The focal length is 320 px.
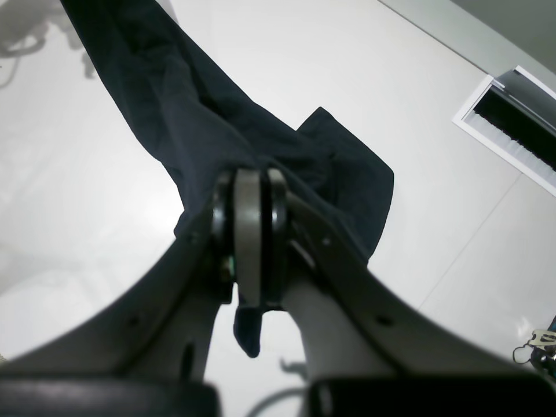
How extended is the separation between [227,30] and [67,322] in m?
0.47

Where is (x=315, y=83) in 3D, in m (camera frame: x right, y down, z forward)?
(0.053, -0.179, 0.460)

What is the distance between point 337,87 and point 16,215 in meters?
0.49

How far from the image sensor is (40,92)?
1.395 ft

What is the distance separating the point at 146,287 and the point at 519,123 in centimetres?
57.1

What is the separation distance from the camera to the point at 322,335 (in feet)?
0.24

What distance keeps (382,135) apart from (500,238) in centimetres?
21.4

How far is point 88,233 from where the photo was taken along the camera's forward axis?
42.1 centimetres

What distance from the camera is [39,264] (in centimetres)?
41.4

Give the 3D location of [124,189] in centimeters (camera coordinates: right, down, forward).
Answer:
(-21.3, -2.7, 42.8)

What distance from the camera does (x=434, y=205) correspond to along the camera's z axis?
17.84 inches

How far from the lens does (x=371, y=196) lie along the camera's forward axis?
442 millimetres

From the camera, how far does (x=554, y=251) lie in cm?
46.0

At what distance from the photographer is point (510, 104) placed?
0.48 m

